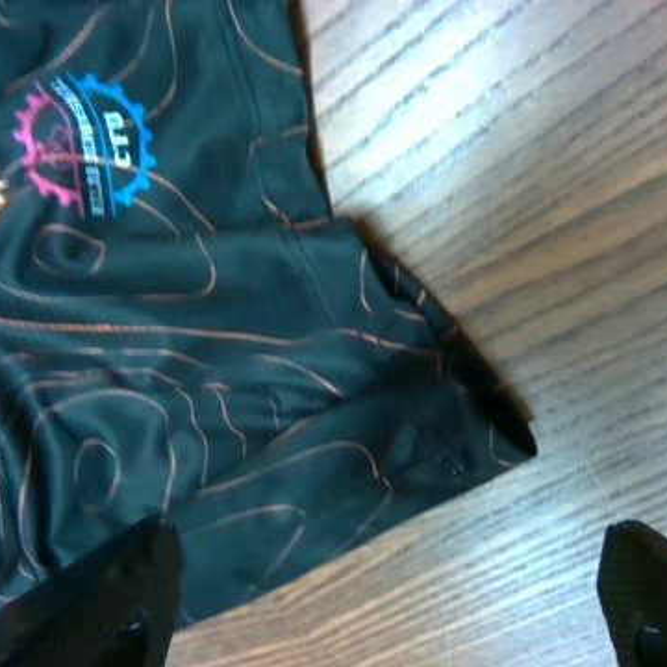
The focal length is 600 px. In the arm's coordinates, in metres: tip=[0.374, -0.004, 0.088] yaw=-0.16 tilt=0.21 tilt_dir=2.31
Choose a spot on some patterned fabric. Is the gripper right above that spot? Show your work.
Patterned fabric: at (121, 343)
Going straight down, the gripper lands at: (440, 365)
Gap right in the image ≈ -0.101 m
Gap up in the image ≈ 0.002 m
Image right, in the arm's axes = (cos(yaw), sin(yaw)) = (cos(-0.16), sin(-0.16)) = (0.987, -0.159)
Image up, in the arm's axes = (-sin(yaw), cos(yaw)) = (0.159, 0.987)
Move = gap right × image right + gap up × image up = -0.101 × (0.987, -0.159) + 0.002 × (0.159, 0.987) = (-0.099, 0.018) m
Goal = tip + move = (0.374, -0.004) + (-0.099, 0.018) = (0.275, 0.014) m
Length of the move = √((-0.099)² + 0.018²) = 0.101 m
Lined up (within 0.02 m)? 0.101 ≥ 0.02, so no
